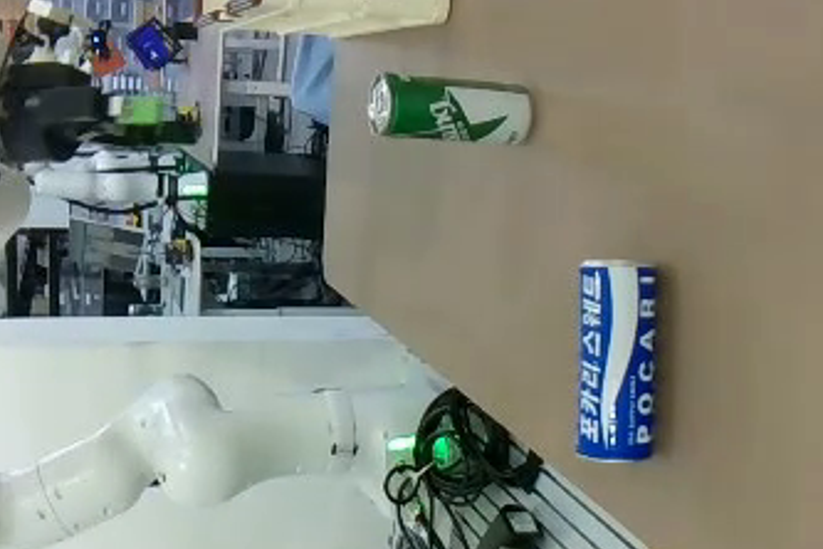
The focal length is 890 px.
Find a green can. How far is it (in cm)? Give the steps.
Location: (448, 110)
Edge pixels: (447, 142), (452, 80)
Size in pixels = √((452 - 447)² + (142 - 80)²) = 62 px
Actual size ≈ 5.2 cm
Depth = focal length · actual size / size in pixels = 890 · 5.2 / 62 = 74.6 cm
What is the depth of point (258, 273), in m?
3.563
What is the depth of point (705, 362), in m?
0.536
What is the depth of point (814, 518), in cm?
44.4
